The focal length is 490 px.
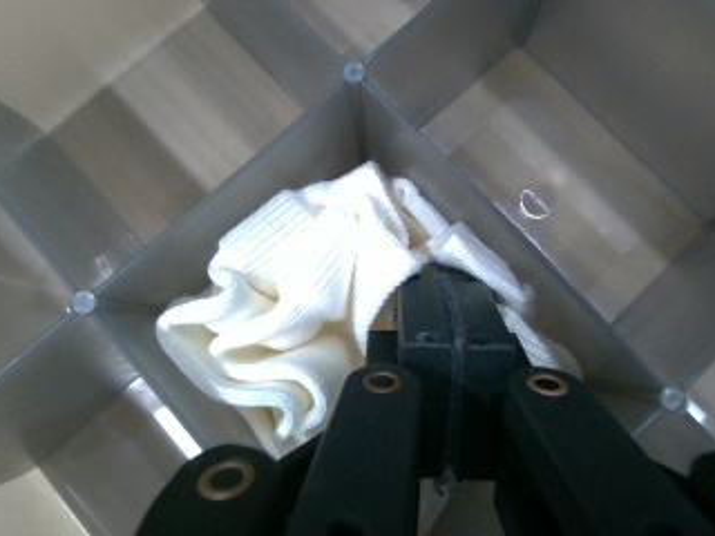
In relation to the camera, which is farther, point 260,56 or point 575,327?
point 260,56

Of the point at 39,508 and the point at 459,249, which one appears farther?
the point at 39,508

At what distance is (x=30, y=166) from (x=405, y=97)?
84mm

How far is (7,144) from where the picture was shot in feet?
0.358

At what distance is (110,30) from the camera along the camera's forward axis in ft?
0.466

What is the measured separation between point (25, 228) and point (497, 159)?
0.108 metres

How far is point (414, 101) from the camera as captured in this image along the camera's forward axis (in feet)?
0.378

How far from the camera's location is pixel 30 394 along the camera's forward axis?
91 mm

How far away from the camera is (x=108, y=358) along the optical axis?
103 mm

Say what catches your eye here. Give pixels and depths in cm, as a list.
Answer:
- white cloth (307, 291): 8.9 cm

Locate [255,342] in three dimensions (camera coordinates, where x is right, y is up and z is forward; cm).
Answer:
(-1.8, -1.3, 8.8)

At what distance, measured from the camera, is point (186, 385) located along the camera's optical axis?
86 mm

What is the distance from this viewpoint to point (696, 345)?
0.263 feet

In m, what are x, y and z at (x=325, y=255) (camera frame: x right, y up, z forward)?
(-0.006, 0.002, 0.091)

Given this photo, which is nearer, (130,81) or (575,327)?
(575,327)

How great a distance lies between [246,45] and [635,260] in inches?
4.80

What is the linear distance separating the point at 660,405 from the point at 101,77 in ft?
0.511

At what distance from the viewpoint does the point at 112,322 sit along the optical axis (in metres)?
0.081
